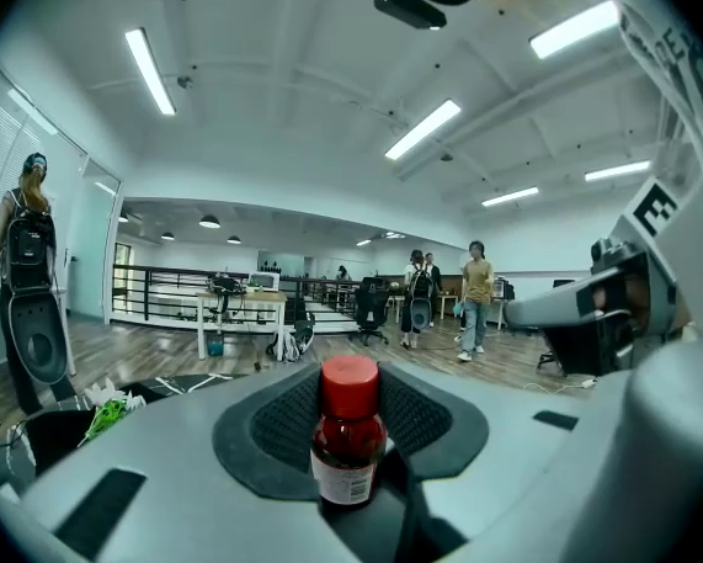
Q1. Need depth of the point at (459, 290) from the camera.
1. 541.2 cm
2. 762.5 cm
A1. 1. 541.2 cm

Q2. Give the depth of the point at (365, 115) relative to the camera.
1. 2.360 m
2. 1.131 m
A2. 1. 2.360 m

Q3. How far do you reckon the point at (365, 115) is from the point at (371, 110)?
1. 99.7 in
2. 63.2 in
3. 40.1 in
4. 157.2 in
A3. 3. 40.1 in

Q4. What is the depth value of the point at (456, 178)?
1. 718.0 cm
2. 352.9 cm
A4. 2. 352.9 cm

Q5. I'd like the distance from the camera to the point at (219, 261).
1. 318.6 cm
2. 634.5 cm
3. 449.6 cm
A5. 3. 449.6 cm

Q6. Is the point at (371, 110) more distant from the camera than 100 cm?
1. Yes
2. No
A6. 1. Yes

